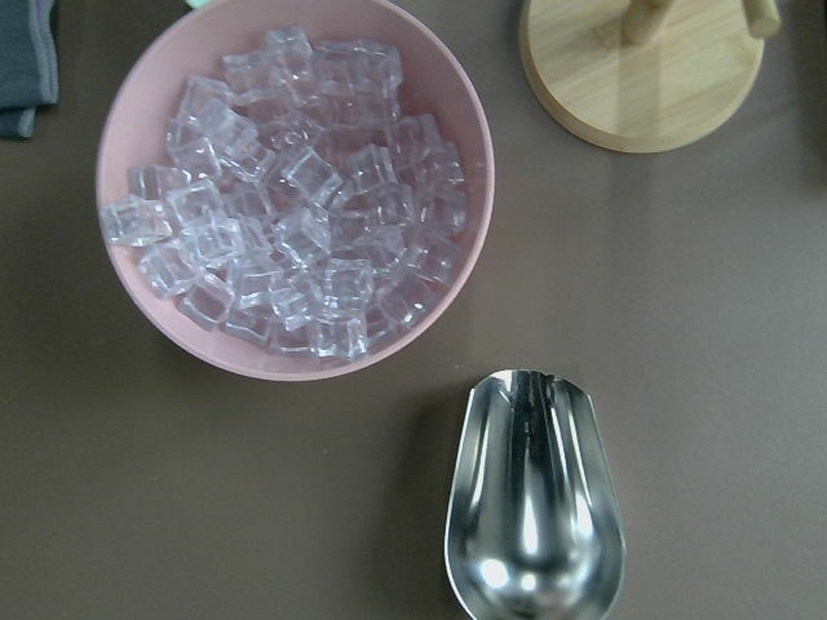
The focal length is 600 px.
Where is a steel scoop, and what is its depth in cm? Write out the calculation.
Location: (533, 518)
Edge pixels: (450, 494), (614, 494)
Span in the image = 614 − 450 = 164 px
Real span ≈ 9.5 cm
Depth = focal length × real span ÷ span in the image = 600 × 9.5 ÷ 164 = 34.8 cm
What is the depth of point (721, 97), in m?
0.371
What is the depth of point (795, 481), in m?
0.360
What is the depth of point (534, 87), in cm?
38.5
